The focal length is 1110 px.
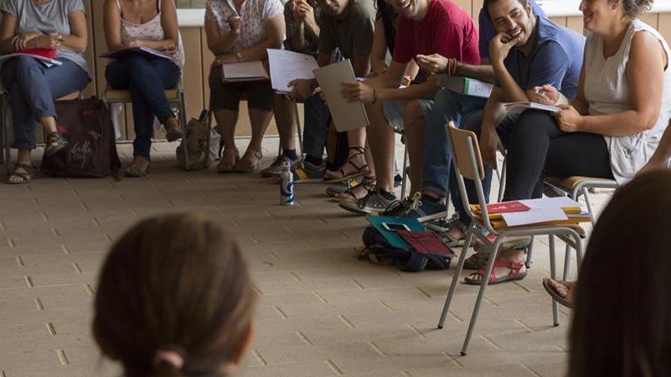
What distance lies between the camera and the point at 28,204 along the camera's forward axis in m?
5.65

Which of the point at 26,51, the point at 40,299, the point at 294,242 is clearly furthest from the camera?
the point at 26,51

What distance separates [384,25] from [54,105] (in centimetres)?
206

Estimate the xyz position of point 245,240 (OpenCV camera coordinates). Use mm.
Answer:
(-393, 226, 4890)

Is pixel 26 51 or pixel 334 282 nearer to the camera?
pixel 334 282

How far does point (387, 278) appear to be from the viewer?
428 cm

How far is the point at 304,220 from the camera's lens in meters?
5.24

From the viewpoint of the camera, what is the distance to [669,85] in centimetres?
418

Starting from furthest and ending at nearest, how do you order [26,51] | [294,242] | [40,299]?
[26,51], [294,242], [40,299]

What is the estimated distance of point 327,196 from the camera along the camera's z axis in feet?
18.9

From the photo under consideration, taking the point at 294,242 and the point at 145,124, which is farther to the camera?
the point at 145,124

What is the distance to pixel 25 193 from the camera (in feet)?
19.4

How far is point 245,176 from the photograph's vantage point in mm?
6337

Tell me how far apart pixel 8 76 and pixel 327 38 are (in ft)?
6.01

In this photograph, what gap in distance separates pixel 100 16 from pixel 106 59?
28cm

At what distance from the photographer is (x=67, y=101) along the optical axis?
6.34 metres

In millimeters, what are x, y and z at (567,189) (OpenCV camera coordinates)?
(844, 5, 4030)

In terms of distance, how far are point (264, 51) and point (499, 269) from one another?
105 inches

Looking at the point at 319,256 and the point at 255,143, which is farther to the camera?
the point at 255,143

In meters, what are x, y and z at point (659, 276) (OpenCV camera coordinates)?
(0.33, 0.09, 1.12)

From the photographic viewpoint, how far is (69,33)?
21.3ft

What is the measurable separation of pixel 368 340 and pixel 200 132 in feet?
10.5

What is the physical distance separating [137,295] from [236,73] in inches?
204
